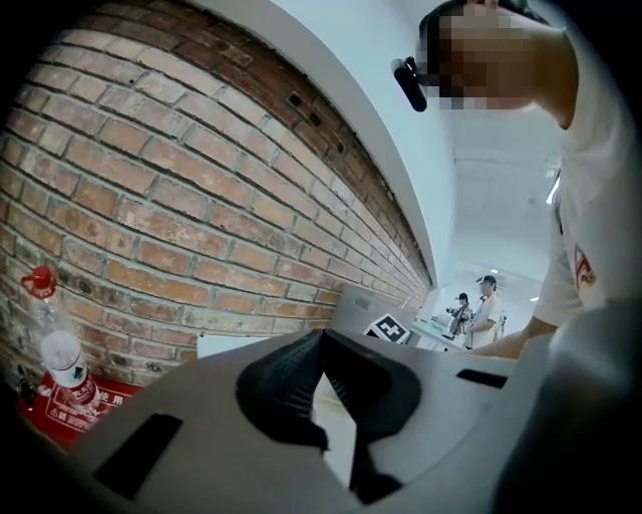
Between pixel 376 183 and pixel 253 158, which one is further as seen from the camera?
pixel 376 183

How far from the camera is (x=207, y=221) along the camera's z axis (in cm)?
25.7

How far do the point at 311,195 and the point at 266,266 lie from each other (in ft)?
0.742

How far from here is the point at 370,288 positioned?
2.500 ft

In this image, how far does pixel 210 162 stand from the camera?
0.229 m

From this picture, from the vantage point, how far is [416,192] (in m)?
0.542

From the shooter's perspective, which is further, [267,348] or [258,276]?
[258,276]

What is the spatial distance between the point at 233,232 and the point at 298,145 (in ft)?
0.887

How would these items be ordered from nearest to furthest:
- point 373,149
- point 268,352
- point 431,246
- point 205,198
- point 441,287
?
point 268,352 → point 205,198 → point 373,149 → point 431,246 → point 441,287

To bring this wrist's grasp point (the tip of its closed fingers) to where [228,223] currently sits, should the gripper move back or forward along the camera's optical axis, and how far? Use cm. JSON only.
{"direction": "forward", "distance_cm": 17.5}

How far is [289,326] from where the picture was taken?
46.2 cm

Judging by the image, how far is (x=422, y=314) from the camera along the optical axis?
7.972 feet

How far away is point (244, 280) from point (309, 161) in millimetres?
350

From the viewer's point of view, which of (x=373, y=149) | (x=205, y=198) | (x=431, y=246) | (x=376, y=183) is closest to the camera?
(x=205, y=198)

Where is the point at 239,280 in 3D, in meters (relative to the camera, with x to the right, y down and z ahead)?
(-0.191, 0.056, 0.329)

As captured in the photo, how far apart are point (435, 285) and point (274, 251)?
2.901 m

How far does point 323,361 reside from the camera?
0.100m

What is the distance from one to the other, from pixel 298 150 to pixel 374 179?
36.2 centimetres

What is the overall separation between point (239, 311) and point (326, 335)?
1.086 ft

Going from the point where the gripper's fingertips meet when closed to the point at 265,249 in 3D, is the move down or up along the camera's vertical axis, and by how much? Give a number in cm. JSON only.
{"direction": "up", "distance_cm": 7.1}

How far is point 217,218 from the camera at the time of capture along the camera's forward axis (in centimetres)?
26.9

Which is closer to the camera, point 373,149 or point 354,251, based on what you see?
point 373,149

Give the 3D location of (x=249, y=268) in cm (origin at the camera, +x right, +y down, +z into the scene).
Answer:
(-16.9, 2.8, 34.0)

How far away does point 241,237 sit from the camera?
311mm

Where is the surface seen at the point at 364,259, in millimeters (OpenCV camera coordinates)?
(193, 13, 652)

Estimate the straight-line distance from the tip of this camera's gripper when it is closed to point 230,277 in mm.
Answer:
295

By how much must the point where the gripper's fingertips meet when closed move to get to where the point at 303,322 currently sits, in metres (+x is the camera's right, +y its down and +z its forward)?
(-0.068, 0.176, 0.389)
